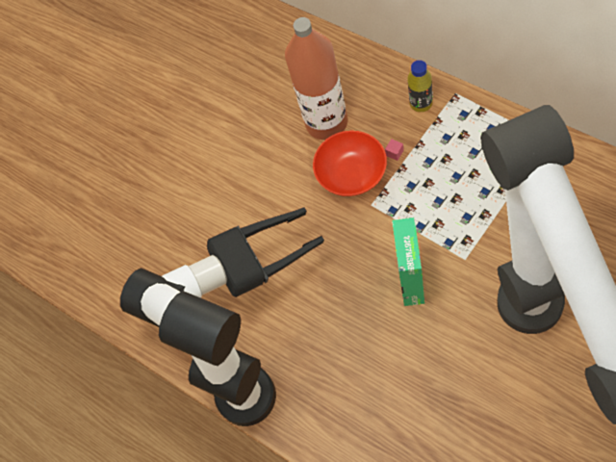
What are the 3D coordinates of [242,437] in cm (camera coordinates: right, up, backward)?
(-17.4, -54.6, -225.5)

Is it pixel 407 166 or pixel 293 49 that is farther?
pixel 407 166

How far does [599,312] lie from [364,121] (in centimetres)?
71.3

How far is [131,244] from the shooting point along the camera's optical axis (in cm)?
168.5

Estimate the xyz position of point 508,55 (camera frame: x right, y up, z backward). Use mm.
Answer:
(460, 402, -1954)

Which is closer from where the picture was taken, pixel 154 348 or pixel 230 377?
pixel 230 377

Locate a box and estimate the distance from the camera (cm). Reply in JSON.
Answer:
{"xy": [408, 261], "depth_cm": 139.7}

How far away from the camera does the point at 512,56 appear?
194.9 cm

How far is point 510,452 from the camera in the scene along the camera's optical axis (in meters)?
1.410

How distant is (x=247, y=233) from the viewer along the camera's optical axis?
149.4cm

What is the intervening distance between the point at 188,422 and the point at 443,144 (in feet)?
3.594

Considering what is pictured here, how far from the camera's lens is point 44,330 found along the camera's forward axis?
2476mm

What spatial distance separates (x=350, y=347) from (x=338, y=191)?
0.311 m

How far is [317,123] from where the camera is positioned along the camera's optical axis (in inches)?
65.52

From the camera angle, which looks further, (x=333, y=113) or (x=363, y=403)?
(x=333, y=113)

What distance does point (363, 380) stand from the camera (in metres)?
1.499

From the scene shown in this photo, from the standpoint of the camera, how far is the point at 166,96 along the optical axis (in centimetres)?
182.4

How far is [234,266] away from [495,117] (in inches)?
24.15
